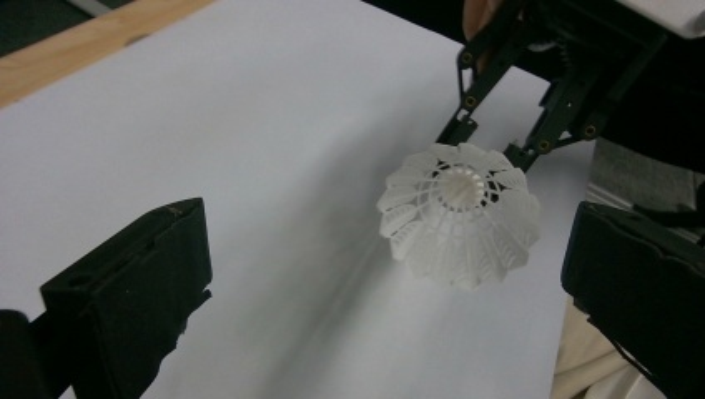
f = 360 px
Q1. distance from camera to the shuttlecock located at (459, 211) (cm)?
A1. The depth is 16.8 centimeters.

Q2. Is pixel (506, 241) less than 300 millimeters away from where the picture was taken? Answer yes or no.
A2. Yes

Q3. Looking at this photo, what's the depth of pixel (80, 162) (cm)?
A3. Approximately 29.8 centimeters.

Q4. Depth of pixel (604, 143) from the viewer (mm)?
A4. Its depth is about 1369 millimeters.

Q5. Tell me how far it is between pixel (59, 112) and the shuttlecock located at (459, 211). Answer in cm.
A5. About 36.3 centimeters.

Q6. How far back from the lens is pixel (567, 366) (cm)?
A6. 32.4 centimeters.

